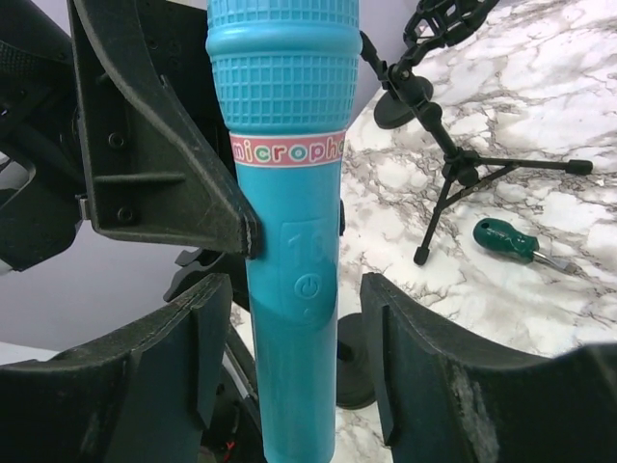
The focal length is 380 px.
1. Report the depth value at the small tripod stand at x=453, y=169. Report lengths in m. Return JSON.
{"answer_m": 0.414}
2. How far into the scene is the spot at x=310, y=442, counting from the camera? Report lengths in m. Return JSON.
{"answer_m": 0.147}
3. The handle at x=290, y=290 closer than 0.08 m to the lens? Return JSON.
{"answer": false}
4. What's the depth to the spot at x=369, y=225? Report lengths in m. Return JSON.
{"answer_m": 0.553}
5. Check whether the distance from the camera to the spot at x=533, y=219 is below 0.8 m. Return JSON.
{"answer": true}
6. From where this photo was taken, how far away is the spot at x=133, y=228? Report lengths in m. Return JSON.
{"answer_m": 0.151}
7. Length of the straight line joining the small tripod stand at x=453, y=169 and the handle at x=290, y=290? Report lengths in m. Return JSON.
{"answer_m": 0.347}
